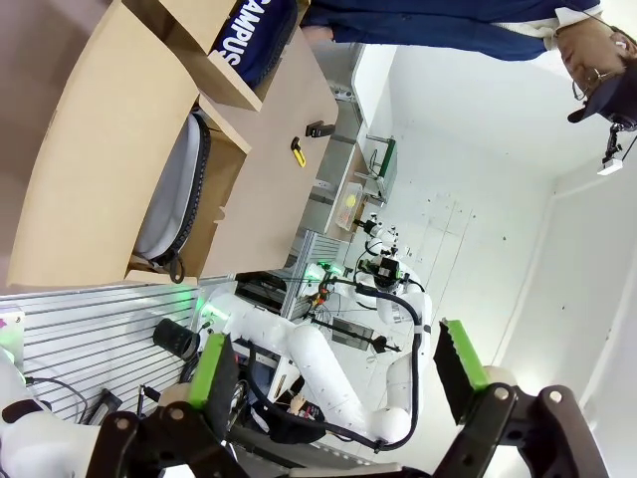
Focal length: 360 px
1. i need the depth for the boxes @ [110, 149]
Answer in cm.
28.3
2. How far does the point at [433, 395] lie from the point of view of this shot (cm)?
333.6
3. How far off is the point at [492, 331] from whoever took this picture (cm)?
344.4
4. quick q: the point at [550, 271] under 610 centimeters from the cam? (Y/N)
Y
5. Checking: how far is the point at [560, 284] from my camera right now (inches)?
105.2
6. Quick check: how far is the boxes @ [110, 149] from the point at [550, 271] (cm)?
359.3
